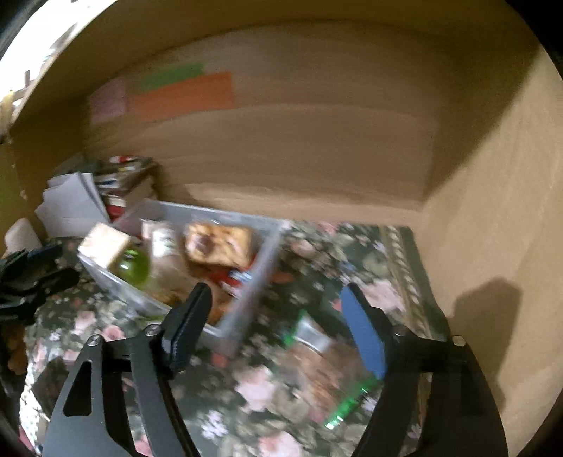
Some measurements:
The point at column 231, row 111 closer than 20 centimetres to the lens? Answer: no
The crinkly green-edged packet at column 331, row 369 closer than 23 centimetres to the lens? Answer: yes
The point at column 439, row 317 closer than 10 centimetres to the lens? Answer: no
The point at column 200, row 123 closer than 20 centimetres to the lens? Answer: no
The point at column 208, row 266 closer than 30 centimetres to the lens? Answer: yes
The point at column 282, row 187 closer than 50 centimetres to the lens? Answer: yes
